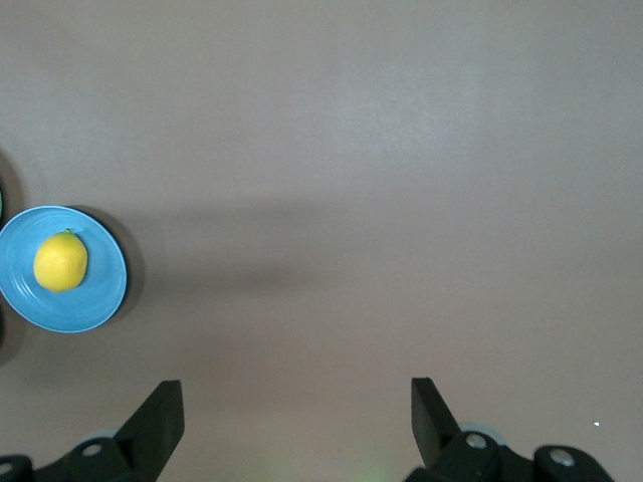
[INFO] lemon (x, y): (59, 262)
[INFO] point-to-point distance point (83, 226)–point (602, 319): 0.809 m.
[INFO] Distance (point (32, 324), point (485, 23)): 0.815 m.
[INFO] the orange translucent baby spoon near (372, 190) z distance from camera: No orange translucent baby spoon visible.
